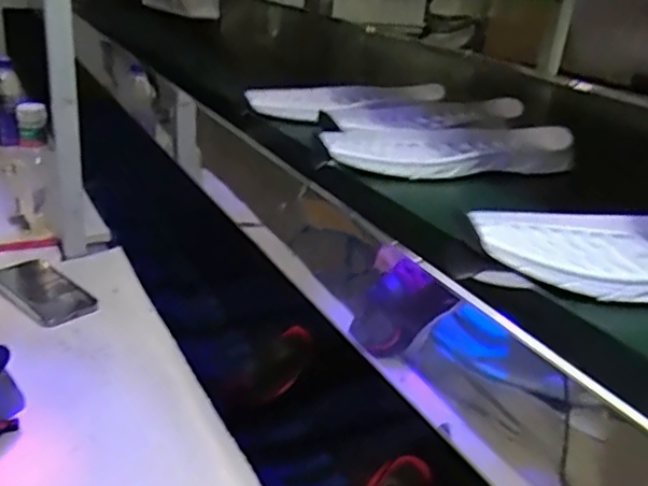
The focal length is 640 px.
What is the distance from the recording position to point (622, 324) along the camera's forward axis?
0.34 metres

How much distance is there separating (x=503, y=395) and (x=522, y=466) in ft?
0.33

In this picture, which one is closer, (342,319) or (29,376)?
(29,376)

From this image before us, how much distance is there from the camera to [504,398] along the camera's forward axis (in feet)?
2.93

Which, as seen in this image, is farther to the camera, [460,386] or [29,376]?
[460,386]

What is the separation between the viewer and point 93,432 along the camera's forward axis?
65.5cm

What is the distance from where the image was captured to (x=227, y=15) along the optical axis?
259.6 cm

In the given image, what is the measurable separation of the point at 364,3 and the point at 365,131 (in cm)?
142.9

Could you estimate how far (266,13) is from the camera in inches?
107.37

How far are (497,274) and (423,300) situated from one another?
0.45 meters

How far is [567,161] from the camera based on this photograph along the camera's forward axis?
1.914ft

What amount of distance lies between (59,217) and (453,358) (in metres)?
0.65

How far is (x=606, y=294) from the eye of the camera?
350 millimetres

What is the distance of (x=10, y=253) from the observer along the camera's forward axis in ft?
3.22

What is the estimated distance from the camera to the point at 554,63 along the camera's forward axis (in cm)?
135.2

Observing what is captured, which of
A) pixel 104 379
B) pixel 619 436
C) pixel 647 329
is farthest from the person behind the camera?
pixel 619 436

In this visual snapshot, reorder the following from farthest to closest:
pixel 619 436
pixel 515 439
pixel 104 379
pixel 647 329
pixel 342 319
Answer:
pixel 619 436, pixel 515 439, pixel 342 319, pixel 104 379, pixel 647 329

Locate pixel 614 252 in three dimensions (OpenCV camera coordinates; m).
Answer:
(0.186, 0.006, 0.412)

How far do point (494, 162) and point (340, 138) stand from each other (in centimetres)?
13.8

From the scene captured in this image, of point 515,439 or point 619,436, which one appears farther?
point 619,436

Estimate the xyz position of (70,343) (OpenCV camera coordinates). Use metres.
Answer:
(-0.318, 0.126, 0.804)

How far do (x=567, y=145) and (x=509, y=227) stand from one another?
21.9 cm

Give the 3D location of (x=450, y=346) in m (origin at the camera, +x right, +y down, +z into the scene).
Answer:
(0.182, 0.150, 0.923)
